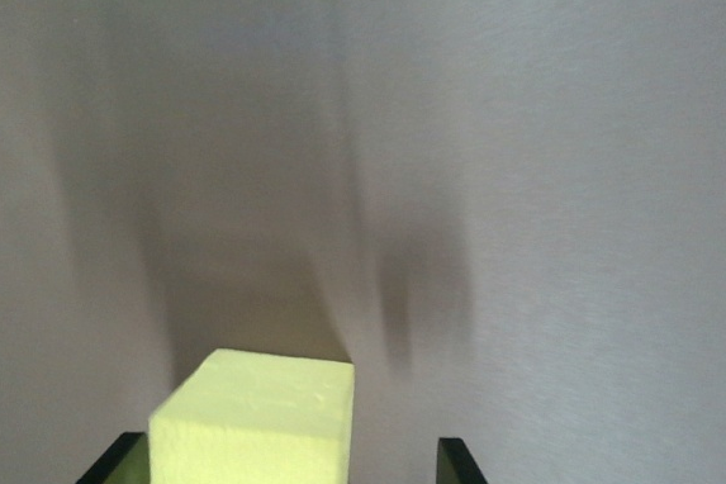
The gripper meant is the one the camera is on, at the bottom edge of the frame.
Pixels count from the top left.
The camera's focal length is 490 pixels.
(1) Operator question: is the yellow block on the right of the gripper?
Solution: nope
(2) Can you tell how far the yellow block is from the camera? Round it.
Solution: 14 centimeters
